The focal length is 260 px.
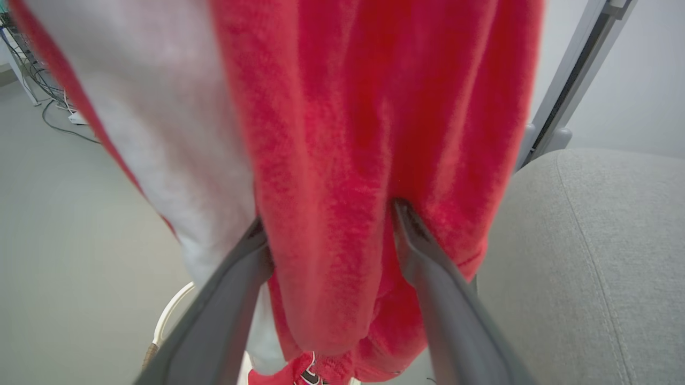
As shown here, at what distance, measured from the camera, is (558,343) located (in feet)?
0.735

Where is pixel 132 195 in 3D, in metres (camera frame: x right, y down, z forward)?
(-0.663, 0.020, 0.816)

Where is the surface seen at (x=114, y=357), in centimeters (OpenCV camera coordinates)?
(-44.2, 32.9, 48.5)

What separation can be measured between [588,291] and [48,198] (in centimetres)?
134.2

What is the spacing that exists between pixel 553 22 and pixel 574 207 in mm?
396

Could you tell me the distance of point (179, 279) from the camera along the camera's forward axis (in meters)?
0.604

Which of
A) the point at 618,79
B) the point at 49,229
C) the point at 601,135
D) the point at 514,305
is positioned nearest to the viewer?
the point at 514,305

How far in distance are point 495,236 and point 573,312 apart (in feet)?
0.626

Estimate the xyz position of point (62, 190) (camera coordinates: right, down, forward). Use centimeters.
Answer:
(-95.1, 0.3, 84.9)

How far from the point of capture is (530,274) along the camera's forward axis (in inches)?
11.56

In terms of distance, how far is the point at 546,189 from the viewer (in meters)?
0.338

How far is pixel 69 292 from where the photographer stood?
0.583 m

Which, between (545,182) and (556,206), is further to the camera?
(545,182)

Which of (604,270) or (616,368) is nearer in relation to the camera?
(616,368)

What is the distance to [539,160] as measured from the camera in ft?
1.308

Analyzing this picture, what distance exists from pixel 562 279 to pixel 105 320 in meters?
0.805

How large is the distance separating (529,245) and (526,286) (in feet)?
0.169

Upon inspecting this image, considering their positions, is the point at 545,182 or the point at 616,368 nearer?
the point at 616,368

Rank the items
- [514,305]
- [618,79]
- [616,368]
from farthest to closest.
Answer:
[618,79] > [514,305] > [616,368]

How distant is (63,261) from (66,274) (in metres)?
0.050

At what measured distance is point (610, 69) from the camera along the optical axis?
1.583ft

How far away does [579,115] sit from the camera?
21.98 inches

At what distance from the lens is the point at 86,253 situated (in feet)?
2.178
